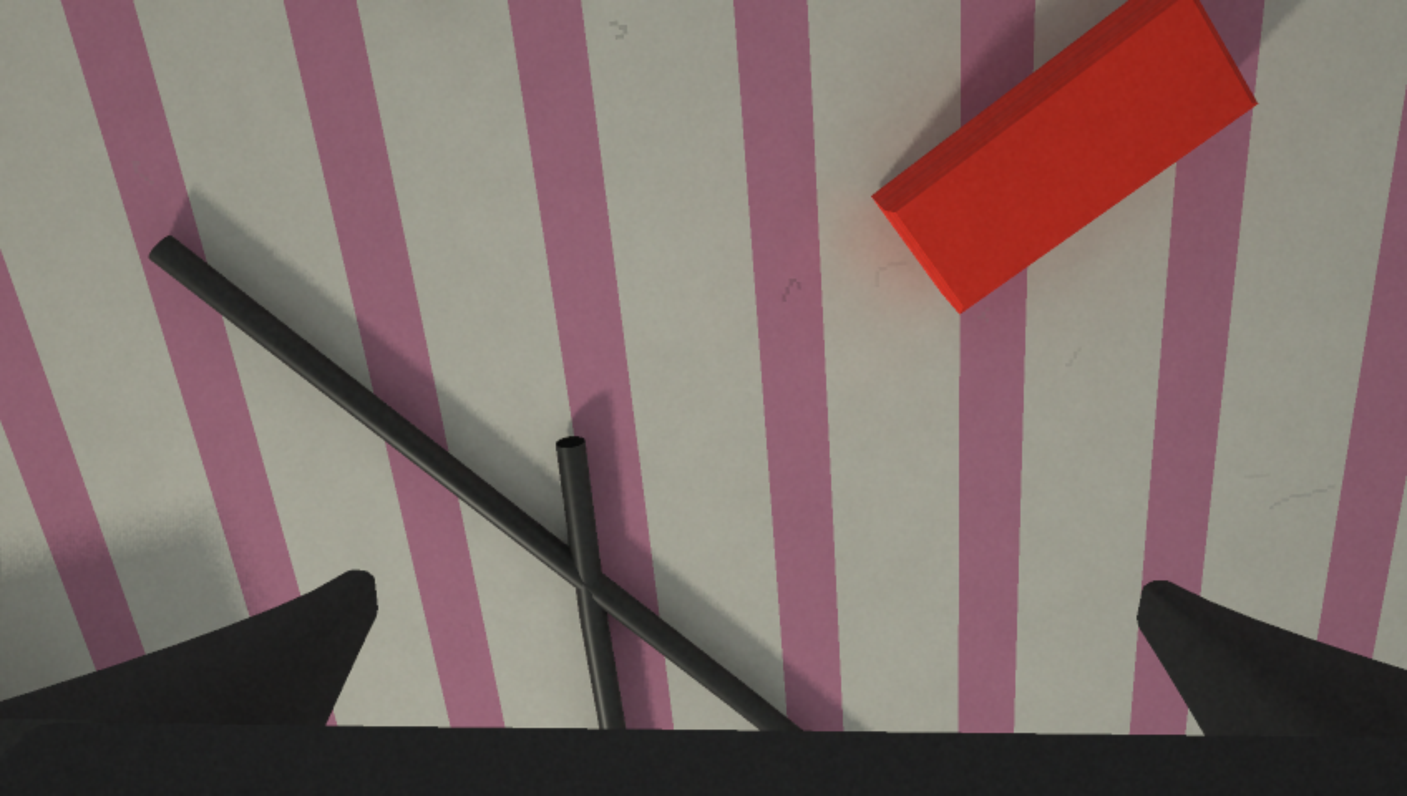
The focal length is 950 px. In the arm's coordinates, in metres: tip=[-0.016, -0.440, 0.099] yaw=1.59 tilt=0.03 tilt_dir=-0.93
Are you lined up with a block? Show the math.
Block: pixel (1066, 146)
Going straight down, the gripper lands at: (747, 428)
Error right in the picture ≈ 0.050 m
Error up in the picture ≈ 0.058 m
Picture right, in the arm's axes = (cos(yaw), sin(yaw)) = (cos(1.59), sin(1.59)) = (-0.019, 1.000)
Picture up, in the arm's axes = (-sin(yaw), cos(yaw)) = (-1.000, -0.019)
Move = error right × picture right + error up × picture up = 0.050 × (-0.019, 1.000) + 0.058 × (-1.000, -0.019) = (-0.059, 0.049) m
Goal = tip + move = (-0.016, -0.440) + (-0.059, 0.049) = (-0.075, -0.391) m
Length of the move = √((-0.059)² + 0.049²) = 0.077 m
Lined up (within 0.02 m)? 0.077 ≥ 0.02, so no
